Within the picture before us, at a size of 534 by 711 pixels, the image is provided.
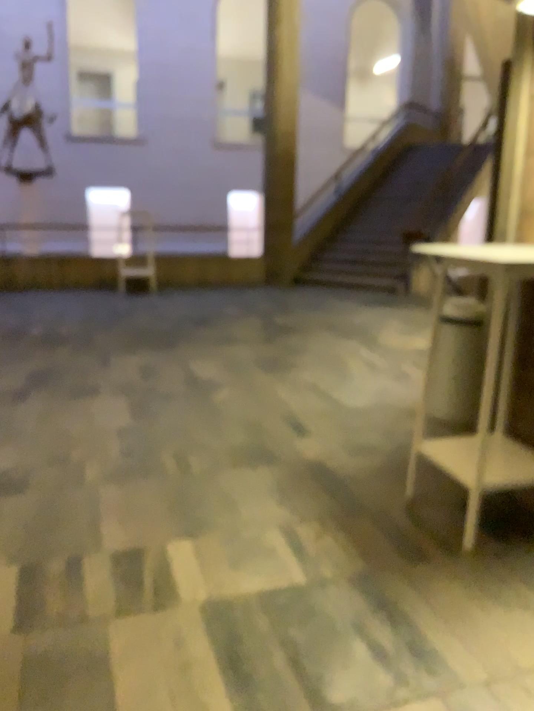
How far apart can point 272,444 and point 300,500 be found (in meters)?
0.69

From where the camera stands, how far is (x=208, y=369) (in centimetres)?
493

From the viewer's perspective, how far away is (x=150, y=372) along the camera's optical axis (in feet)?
15.8

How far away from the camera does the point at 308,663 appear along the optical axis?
1.84 m

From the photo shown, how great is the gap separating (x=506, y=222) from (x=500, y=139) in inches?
15.8

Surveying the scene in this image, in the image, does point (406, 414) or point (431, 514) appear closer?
point (431, 514)

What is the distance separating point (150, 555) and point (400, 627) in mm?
983

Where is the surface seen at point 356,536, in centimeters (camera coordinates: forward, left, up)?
(256, -38, -80)

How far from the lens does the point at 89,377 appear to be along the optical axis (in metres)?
4.67

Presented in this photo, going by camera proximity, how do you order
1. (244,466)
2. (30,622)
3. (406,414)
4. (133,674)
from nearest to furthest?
1. (133,674)
2. (30,622)
3. (244,466)
4. (406,414)

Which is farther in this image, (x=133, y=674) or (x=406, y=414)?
(x=406, y=414)

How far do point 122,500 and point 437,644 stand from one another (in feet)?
5.02

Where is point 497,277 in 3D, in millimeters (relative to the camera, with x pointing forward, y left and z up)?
(2326, -892, 269)

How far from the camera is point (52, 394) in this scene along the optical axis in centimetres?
430

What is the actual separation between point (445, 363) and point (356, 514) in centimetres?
138

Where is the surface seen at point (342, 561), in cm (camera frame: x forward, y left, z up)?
(238, -30, -84)

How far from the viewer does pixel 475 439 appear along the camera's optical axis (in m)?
2.60

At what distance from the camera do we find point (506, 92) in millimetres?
2875

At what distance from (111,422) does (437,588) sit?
2288mm

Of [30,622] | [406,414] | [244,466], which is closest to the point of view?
[30,622]

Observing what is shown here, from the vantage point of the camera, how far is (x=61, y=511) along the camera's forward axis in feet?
8.90

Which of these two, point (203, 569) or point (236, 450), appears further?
point (236, 450)

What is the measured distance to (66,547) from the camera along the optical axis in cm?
243
